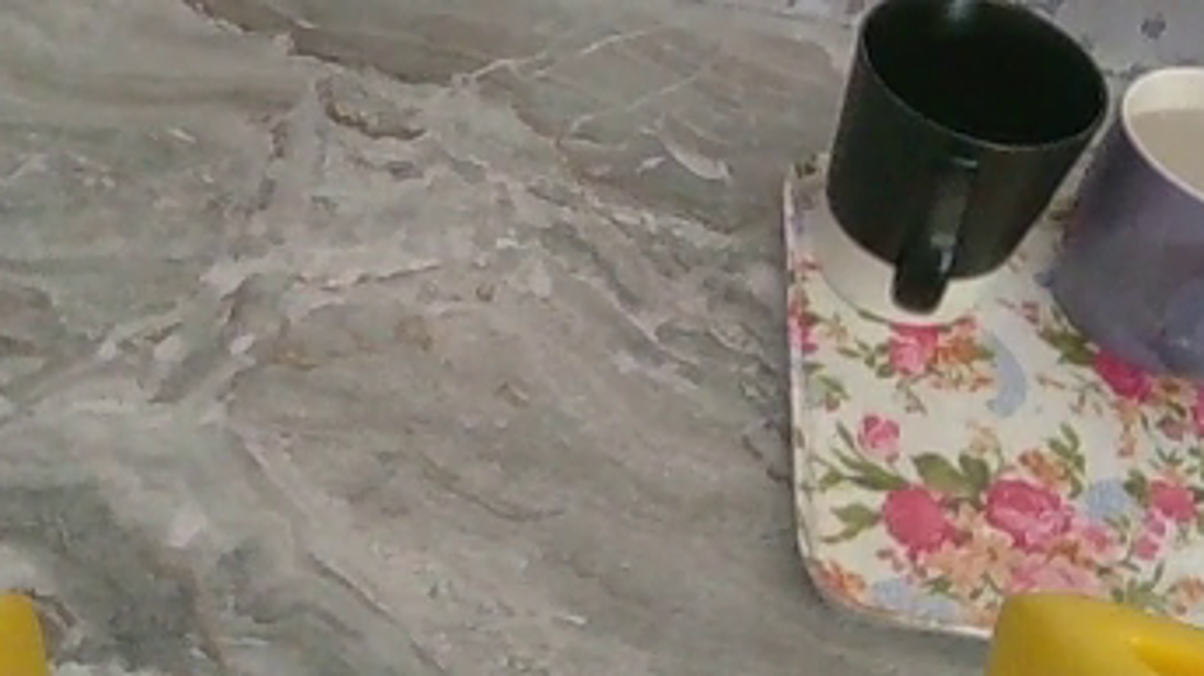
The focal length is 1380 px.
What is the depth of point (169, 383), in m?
0.472
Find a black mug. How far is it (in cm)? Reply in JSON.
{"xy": [1006, 99], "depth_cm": 51.0}
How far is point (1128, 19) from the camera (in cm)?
67.1
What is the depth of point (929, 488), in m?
0.469
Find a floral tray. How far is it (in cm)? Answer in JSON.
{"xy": [988, 460], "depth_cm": 48.1}
